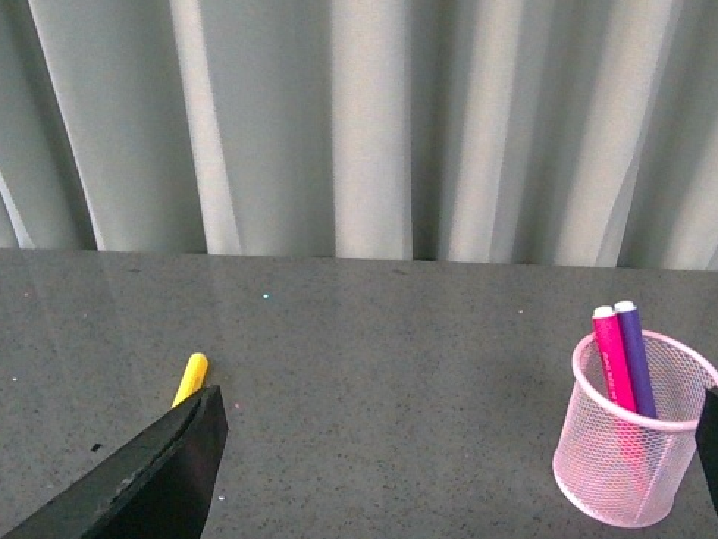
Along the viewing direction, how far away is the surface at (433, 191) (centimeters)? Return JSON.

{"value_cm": 66}

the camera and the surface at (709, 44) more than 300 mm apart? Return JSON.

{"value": true}

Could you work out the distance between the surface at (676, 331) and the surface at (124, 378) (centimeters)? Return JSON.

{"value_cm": 50}

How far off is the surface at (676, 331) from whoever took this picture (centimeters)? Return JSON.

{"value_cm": 54}

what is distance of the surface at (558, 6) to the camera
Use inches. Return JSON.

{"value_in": 21}

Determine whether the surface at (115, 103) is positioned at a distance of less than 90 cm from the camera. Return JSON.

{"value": true}

